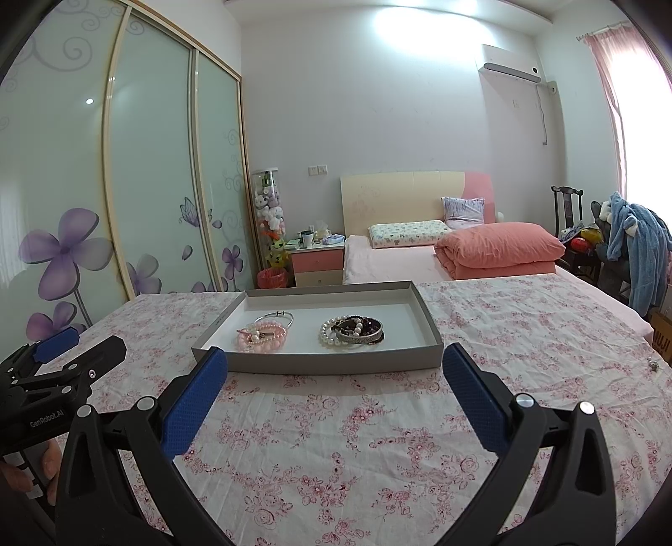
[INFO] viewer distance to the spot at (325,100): 7 ft.
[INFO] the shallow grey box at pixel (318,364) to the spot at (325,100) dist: 8 ft.
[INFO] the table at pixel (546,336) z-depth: 1 ft.
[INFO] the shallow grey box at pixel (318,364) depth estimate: 1 ft.
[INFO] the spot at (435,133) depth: 7 ft.
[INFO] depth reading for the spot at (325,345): 1 ft.
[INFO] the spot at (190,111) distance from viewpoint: 4 ft.
